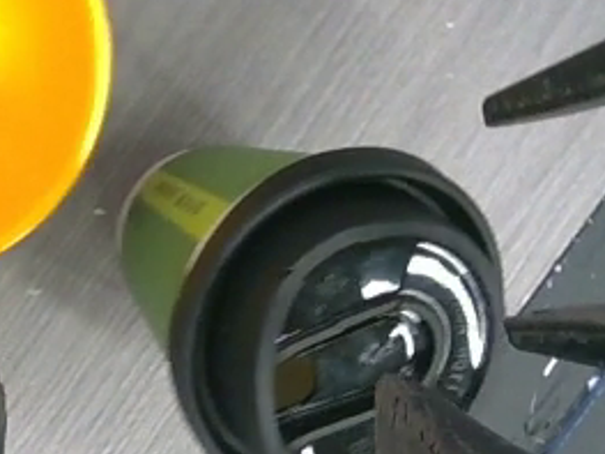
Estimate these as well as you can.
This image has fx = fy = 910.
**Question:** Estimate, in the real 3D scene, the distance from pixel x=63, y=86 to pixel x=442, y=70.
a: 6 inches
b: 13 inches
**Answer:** a

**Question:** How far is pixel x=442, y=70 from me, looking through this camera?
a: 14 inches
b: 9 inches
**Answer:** a

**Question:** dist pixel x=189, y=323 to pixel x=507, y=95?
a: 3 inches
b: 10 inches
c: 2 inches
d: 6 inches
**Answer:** a

